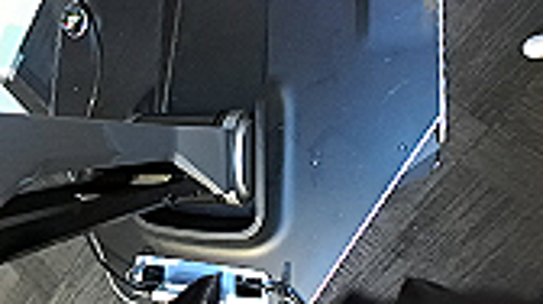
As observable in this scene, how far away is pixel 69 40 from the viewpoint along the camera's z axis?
0.544m

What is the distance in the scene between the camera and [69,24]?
1.727 ft

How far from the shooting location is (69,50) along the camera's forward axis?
544 mm

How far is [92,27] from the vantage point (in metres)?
0.530

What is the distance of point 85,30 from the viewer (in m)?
0.528

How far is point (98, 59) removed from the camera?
526 millimetres

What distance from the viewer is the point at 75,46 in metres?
0.540
